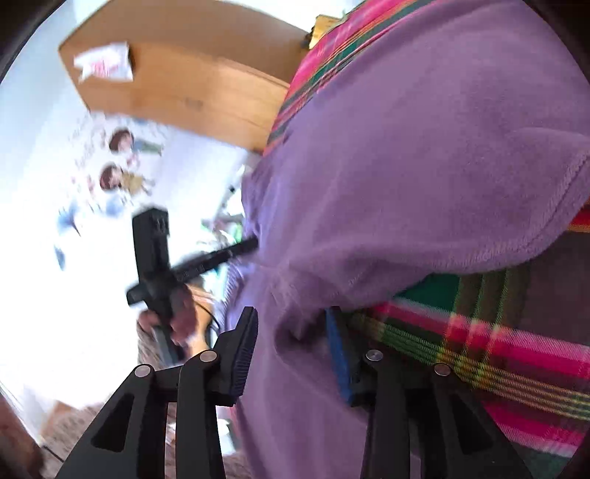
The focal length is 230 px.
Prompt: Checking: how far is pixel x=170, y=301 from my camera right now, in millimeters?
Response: About 258mm

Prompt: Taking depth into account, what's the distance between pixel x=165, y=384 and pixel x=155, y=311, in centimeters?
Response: About 23.3cm

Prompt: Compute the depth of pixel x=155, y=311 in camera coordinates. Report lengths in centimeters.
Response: About 25.0cm

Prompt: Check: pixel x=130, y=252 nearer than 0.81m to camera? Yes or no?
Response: No

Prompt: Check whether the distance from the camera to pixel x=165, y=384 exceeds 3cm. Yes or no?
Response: Yes

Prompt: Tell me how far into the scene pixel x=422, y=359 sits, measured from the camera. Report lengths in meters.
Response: About 0.078m

